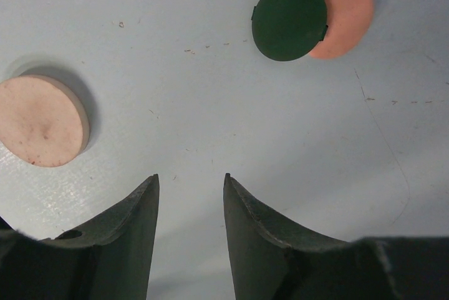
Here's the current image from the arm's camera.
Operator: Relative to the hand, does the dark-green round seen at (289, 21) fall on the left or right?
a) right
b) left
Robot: a) right
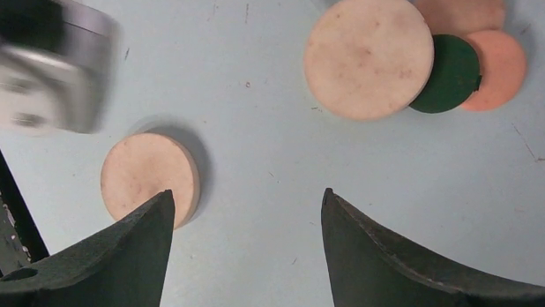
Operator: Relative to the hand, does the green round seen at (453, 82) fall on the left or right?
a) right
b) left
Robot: a) right
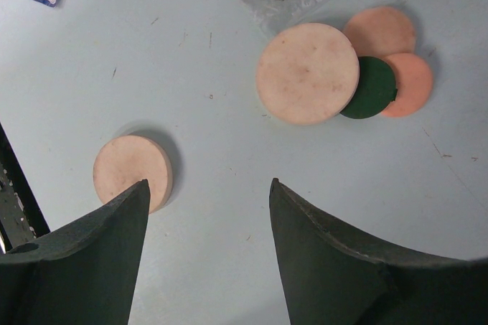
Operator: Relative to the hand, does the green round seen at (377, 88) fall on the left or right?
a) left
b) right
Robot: b) right
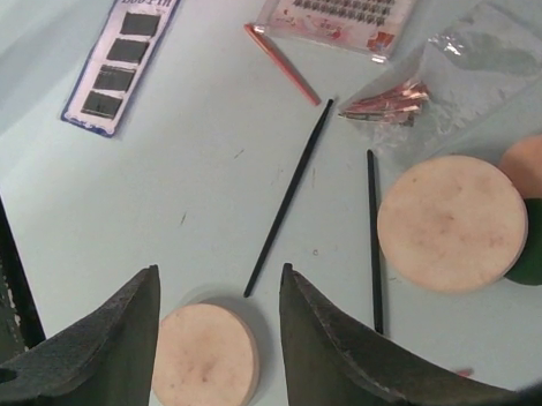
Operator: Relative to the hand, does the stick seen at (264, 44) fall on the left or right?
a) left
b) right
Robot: b) right
